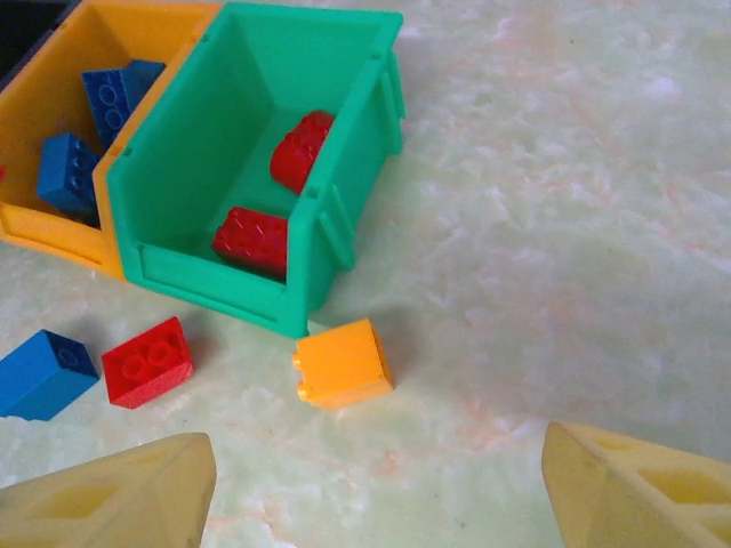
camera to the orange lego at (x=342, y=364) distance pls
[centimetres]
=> 21.4 cm
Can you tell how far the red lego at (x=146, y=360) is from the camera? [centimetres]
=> 24.8 cm
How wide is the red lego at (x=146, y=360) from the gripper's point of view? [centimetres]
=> 5.0 cm
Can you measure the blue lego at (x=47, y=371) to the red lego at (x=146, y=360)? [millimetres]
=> 54 mm
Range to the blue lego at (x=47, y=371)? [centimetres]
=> 24.4 cm
